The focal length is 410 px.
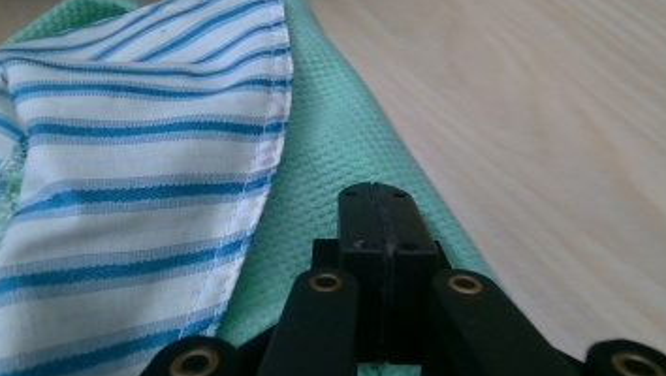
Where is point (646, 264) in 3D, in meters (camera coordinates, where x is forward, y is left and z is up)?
(0.112, -0.086, -0.021)

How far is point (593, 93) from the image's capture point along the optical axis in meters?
0.138

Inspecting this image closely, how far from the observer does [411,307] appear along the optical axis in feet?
0.242

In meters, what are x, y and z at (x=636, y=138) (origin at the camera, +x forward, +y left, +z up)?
(0.129, -0.096, 0.016)

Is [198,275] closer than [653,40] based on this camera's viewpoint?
Yes

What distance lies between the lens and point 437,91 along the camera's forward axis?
143 mm

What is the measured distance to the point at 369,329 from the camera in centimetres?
7.5

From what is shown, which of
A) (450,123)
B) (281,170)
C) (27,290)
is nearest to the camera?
(27,290)

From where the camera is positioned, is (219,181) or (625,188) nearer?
(219,181)

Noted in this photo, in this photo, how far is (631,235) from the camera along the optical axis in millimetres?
116

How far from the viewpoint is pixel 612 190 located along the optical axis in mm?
122

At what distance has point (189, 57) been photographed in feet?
0.404

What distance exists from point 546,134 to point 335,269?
9.7 cm

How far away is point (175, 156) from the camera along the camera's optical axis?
0.309 ft

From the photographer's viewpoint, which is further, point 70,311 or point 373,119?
point 373,119

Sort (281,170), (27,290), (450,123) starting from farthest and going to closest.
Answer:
1. (450,123)
2. (281,170)
3. (27,290)

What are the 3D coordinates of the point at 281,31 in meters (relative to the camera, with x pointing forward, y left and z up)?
(0.127, 0.016, 0.049)

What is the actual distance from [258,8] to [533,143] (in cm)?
9.9

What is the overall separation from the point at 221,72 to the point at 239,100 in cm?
1.7

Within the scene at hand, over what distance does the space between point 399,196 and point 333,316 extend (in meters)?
0.041

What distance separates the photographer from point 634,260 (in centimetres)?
11.3

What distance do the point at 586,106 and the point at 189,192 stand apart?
12.8cm

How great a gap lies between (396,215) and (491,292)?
0.99 inches
